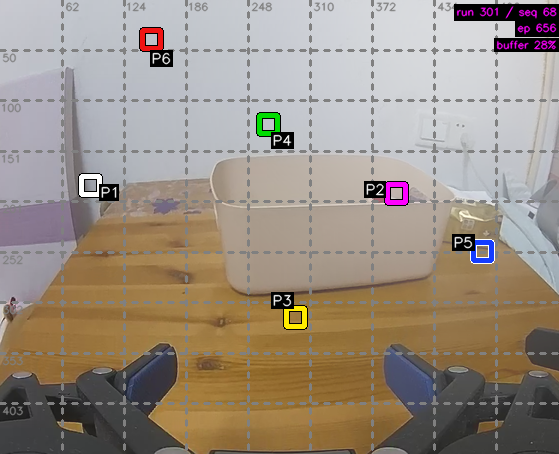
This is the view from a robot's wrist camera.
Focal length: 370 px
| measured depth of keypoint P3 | 40 cm. |
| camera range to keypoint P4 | 79 cm. |
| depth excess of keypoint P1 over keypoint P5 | 25 cm. |
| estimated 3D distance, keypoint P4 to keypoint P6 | 32 cm. |
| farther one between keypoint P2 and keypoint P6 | Keypoint P6. |
